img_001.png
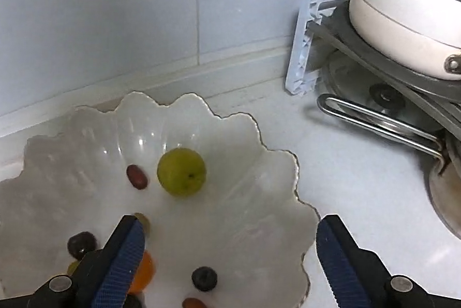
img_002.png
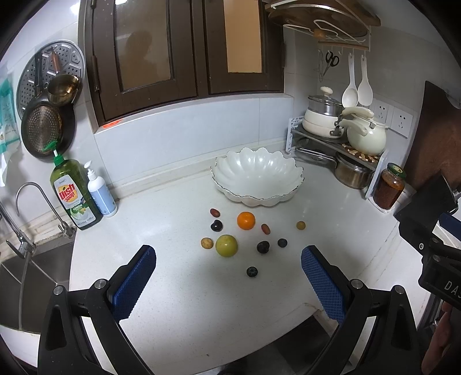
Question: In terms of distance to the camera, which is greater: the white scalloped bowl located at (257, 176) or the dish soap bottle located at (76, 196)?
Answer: white scalloped bowl

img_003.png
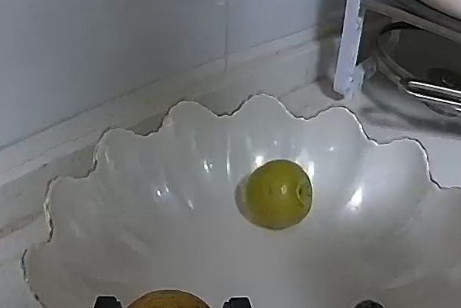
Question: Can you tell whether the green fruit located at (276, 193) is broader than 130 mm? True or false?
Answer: False.

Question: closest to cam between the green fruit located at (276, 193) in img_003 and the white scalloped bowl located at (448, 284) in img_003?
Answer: white scalloped bowl

